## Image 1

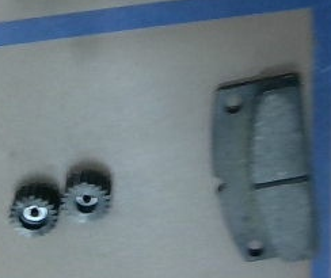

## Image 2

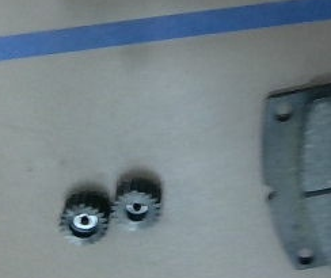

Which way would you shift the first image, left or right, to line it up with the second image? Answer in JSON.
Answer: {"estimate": "right"}
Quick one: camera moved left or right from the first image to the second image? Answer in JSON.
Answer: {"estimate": "left"}
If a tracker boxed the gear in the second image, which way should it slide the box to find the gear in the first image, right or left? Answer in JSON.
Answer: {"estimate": "left"}
